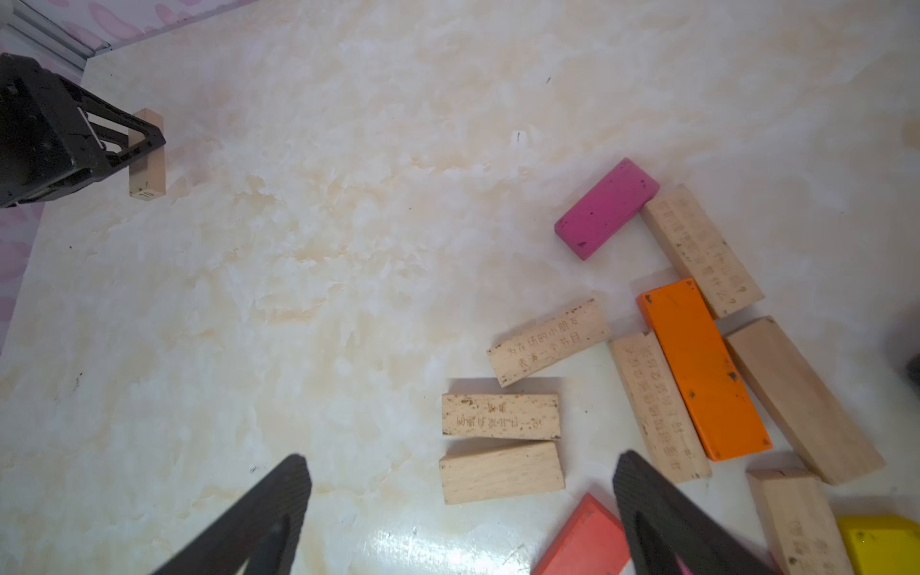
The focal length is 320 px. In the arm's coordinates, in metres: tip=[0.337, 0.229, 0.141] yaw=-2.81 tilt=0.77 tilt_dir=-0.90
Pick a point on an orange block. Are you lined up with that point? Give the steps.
Orange block: pixel (723, 414)
Spot straight below the gripper: (514, 424)
Error right in the image: about 0.112 m
Error up in the image: about 0.009 m
Image right, in the arm's axes = (cos(yaw), sin(yaw)) = (cos(-2.81), sin(-2.81)) = (-0.946, -0.326)
Image up, in the arm's axes = (-sin(yaw), cos(yaw)) = (0.326, -0.946)
Move = error right * image right + error up * image up = 0.112 * (-0.946, -0.326) + 0.009 * (0.326, -0.946) = (-0.103, -0.045) m
New position = tip + move = (0.337, 0.229) + (-0.103, -0.045) = (0.234, 0.184) m
Length of the move = sqrt((-0.103)^2 + (-0.045)^2) = 0.112 m
Lined up (within 0.02 m)? 0.112 >= 0.02, so no
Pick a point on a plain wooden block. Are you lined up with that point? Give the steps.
Plain wooden block: pixel (519, 470)
Spot straight below the gripper: (514, 424)
Error right in the image: about 0.002 m
Error up in the image: about -0.025 m
Image right, in the arm's axes = (cos(yaw), sin(yaw)) = (cos(-2.81), sin(-2.81)) = (-0.946, -0.326)
Image up, in the arm's axes = (-sin(yaw), cos(yaw)) = (0.326, -0.946)
Move = error right * image right + error up * image up = 0.002 * (-0.946, -0.326) + (-0.025) * (0.326, -0.946) = (-0.010, 0.023) m
New position = tip + move = (0.337, 0.229) + (-0.010, 0.023) = (0.327, 0.252) m
Length of the move = sqrt((-0.010)^2 + 0.023^2) = 0.025 m
Lined up (within 0.02 m)? 0.025 >= 0.02, so no
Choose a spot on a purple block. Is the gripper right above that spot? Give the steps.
Purple block: pixel (615, 200)
Spot straight below the gripper: (514, 424)
Error right in the image: about 0.070 m
Error up in the image: about 0.129 m
Image right, in the arm's axes = (cos(yaw), sin(yaw)) = (cos(-2.81), sin(-2.81)) = (-0.946, -0.326)
Image up, in the arm's axes = (-sin(yaw), cos(yaw)) = (0.326, -0.946)
Move = error right * image right + error up * image up = 0.070 * (-0.946, -0.326) + 0.129 * (0.326, -0.946) = (-0.024, -0.145) m
New position = tip + move = (0.337, 0.229) + (-0.024, -0.145) = (0.313, 0.084) m
Length of the move = sqrt((-0.024)^2 + (-0.145)^2) = 0.147 m
Lined up (within 0.02 m)? 0.147 >= 0.02, so no
